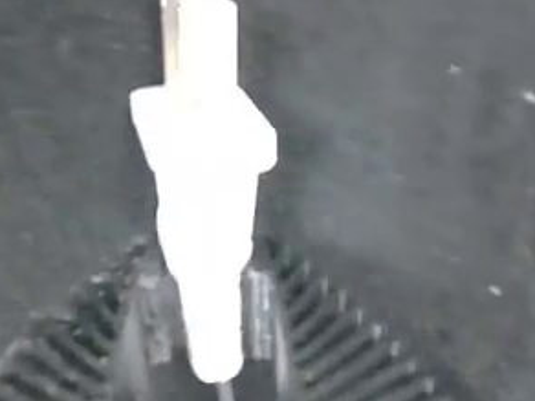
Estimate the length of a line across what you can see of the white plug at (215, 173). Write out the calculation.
Actual size ~ 1.6 cm
Endpoints: (158, 186), (275, 161)
Size in the image = sqrt((275 - 158)**2 + (186 - 161)**2) = 120 px
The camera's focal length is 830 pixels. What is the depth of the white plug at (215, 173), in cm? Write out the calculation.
Distance from the camera = focal length * actual size / size in the image = 830 * 1.6 / 120 = 11.1 cm
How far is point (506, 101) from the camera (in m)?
0.118
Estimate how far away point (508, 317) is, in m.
0.130
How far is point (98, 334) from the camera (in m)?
0.102
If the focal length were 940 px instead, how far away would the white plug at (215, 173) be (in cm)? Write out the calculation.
Distance from the camera = focal length * actual size / size in the image = 940 * 1.6 / 120 = 12.5 cm
